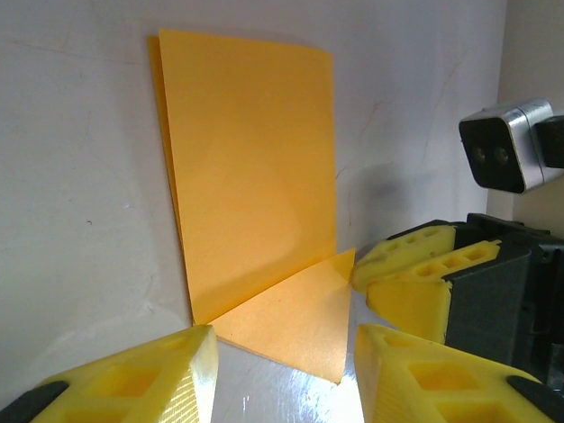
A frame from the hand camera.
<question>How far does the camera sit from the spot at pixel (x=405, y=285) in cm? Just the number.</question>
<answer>15.9</answer>
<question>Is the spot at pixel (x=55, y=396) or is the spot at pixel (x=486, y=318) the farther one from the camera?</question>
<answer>spot at pixel (x=486, y=318)</answer>
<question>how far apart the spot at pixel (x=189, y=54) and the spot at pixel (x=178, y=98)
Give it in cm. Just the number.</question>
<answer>1.5</answer>
